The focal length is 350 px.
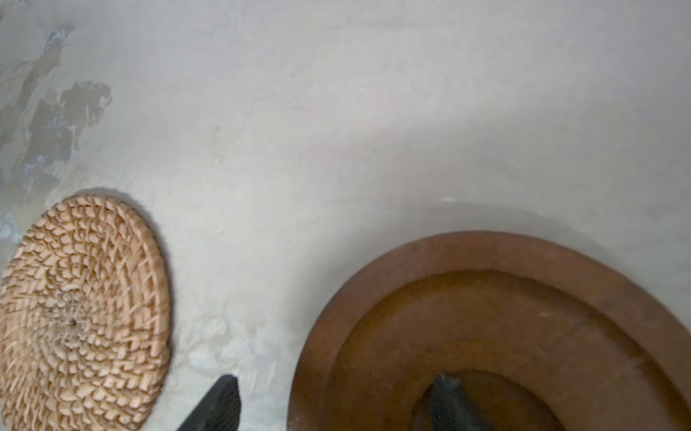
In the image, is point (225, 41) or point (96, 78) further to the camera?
point (96, 78)

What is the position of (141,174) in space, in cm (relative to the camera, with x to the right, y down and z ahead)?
(-9.2, -1.7, 15.3)

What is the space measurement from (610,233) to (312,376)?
9.0 cm

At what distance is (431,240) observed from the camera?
99 millimetres

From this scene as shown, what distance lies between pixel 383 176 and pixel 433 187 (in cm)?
1.7

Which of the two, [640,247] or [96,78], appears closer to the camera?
[640,247]

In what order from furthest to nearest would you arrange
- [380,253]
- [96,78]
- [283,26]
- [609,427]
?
[96,78], [283,26], [380,253], [609,427]

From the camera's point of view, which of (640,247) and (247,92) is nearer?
(640,247)

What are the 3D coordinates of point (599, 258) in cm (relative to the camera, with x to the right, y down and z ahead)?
(6.7, 1.1, 9.5)

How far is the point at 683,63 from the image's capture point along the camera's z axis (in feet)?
0.311

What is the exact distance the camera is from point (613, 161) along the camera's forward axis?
0.318ft

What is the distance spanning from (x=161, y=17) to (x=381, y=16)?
0.110 m

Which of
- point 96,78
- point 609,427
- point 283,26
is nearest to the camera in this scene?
point 609,427

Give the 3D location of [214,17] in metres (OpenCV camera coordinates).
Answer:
(-0.058, -0.083, 0.150)

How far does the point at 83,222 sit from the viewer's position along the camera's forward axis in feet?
0.502

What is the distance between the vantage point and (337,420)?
0.338 feet

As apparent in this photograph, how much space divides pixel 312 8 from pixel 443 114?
0.222ft

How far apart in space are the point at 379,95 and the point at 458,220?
4.8cm

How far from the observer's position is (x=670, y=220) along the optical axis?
0.091 m

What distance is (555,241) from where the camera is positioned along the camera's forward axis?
0.099 meters

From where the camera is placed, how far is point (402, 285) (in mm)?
100

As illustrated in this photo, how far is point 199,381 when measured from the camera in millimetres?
130

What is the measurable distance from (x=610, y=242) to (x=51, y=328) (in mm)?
213
